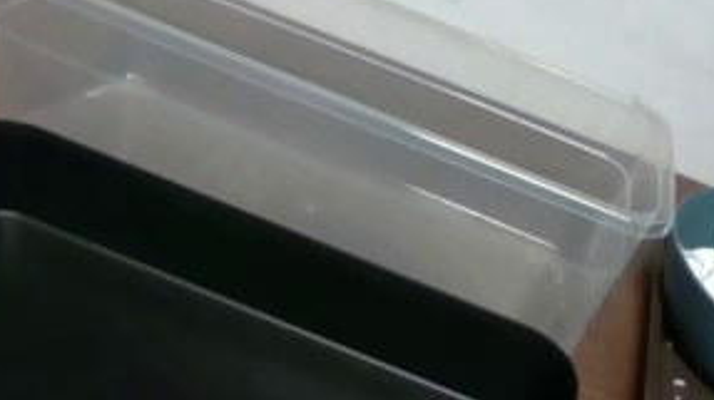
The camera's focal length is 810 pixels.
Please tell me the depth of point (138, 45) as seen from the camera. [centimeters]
approx. 34.9 cm
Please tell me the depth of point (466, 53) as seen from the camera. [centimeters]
approx. 43.2 cm
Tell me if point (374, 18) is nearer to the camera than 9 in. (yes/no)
no
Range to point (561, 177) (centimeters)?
approx. 43.2 cm
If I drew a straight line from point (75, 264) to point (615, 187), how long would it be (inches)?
approx. 10.2 in
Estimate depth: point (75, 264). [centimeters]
approx. 35.2 cm
